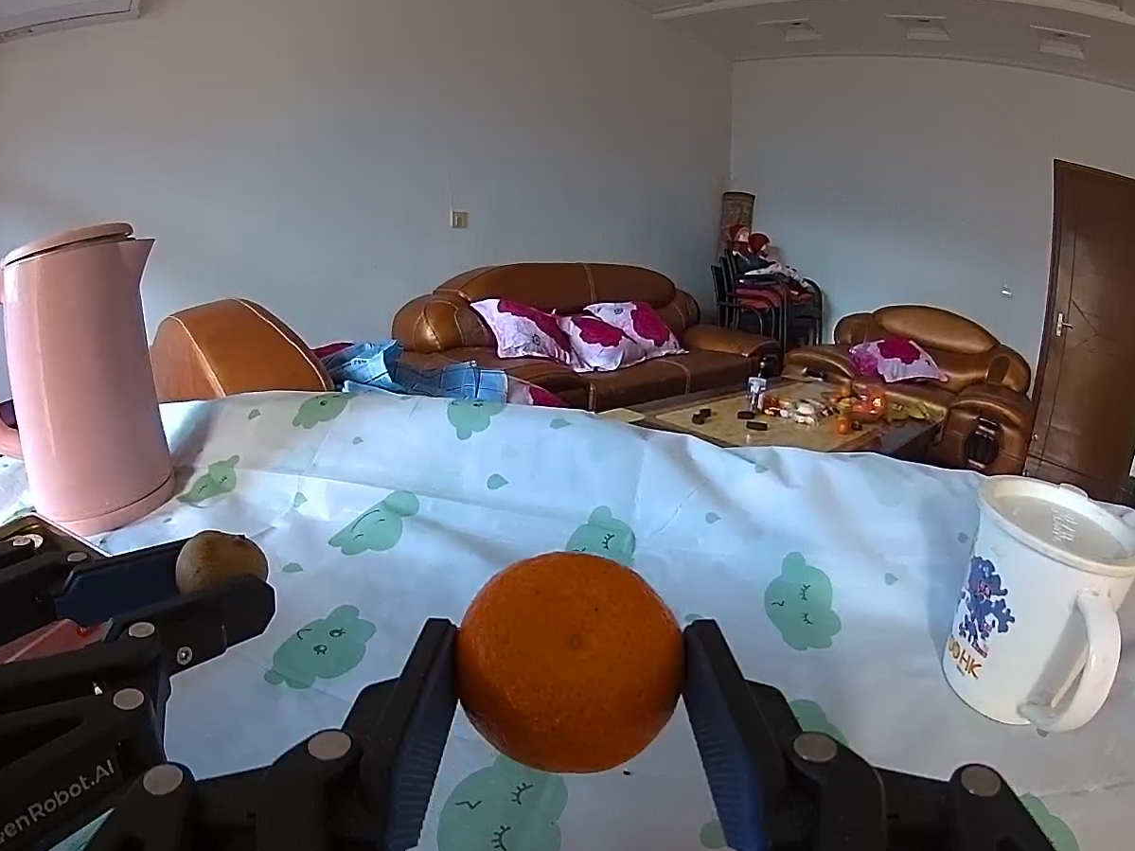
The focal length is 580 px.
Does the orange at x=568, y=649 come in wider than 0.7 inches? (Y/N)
Y
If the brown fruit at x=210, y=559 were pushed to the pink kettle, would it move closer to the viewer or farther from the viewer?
farther
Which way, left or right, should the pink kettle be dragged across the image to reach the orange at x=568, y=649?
right
